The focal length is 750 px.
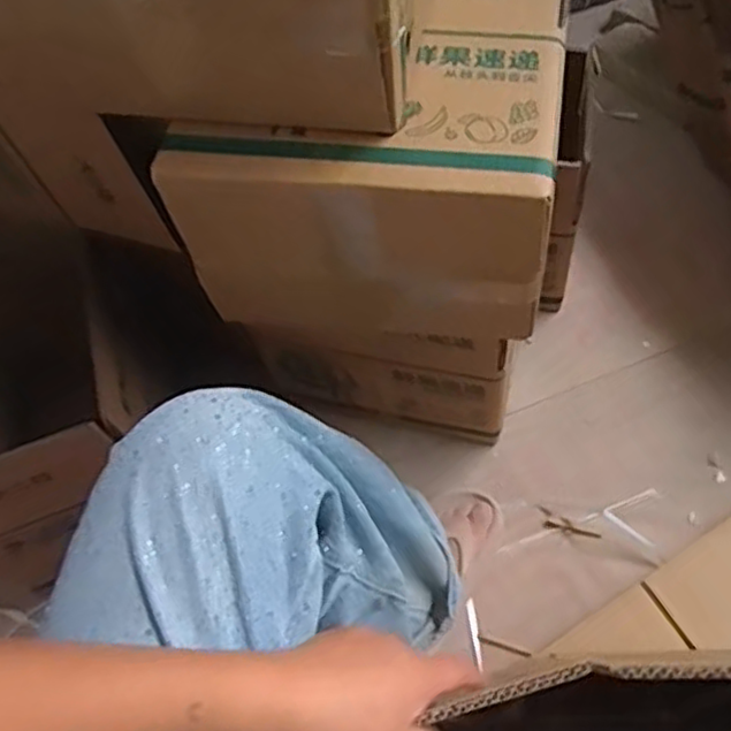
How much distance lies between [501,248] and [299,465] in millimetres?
224

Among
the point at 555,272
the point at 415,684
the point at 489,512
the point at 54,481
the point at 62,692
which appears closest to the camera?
the point at 62,692

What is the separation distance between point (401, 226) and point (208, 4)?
0.651 feet

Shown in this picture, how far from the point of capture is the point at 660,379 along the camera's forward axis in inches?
38.51

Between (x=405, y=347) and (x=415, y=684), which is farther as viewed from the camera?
(x=405, y=347)

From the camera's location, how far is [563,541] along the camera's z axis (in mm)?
879

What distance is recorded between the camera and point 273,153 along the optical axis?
0.571 metres

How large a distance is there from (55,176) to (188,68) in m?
0.223

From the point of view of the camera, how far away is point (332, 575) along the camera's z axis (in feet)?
1.965

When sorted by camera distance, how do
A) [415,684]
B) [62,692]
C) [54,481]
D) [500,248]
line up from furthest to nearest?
[54,481] → [500,248] → [415,684] → [62,692]

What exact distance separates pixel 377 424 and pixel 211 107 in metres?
0.497

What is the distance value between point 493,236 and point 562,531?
45.8 centimetres

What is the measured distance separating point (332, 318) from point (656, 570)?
1.492 ft

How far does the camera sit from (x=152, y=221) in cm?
75.6

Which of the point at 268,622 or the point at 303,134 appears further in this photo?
the point at 303,134

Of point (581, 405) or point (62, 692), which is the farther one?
point (581, 405)

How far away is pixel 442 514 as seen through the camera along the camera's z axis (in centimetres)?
86.5

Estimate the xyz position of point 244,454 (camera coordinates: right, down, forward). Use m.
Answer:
(-0.074, 0.057, 0.509)

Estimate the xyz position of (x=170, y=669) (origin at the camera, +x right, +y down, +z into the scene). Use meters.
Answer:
(-0.089, 0.145, 0.386)

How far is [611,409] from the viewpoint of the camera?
0.961 meters

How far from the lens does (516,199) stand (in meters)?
0.529

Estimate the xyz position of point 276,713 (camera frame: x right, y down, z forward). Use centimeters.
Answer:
(-4.0, 16.9, 38.5)

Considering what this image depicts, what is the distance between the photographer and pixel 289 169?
0.562m
